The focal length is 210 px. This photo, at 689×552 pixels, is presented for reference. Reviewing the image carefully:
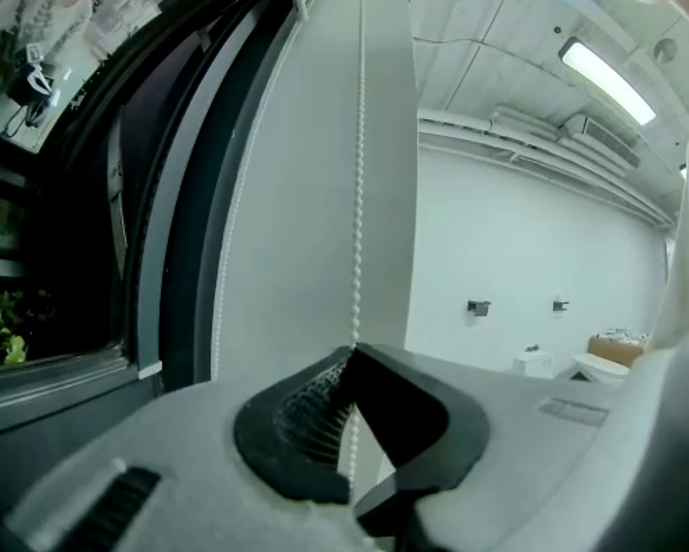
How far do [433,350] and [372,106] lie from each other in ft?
6.050

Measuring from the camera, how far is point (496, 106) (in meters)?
1.213

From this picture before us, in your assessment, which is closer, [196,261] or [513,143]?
[196,261]

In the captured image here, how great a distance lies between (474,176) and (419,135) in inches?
26.45

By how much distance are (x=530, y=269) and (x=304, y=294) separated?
7.639ft

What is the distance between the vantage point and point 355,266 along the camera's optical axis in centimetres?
22.6

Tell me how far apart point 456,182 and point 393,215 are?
75.78 inches

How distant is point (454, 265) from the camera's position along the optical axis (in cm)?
168.8

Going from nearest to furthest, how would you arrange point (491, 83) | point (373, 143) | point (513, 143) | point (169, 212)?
1. point (169, 212)
2. point (373, 143)
3. point (491, 83)
4. point (513, 143)

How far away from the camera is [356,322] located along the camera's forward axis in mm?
226

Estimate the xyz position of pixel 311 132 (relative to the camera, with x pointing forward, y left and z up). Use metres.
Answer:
(0.227, 0.043, 0.182)

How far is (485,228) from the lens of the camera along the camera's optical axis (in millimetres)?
1673

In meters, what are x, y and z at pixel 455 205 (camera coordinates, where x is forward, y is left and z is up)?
(1.681, -1.006, 0.613)

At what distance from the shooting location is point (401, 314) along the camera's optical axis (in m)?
0.225

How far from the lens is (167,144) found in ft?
0.490

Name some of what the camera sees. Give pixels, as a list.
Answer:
- bead chain [356, 214]

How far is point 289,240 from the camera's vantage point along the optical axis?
229 millimetres

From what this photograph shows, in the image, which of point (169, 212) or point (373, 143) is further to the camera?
point (373, 143)
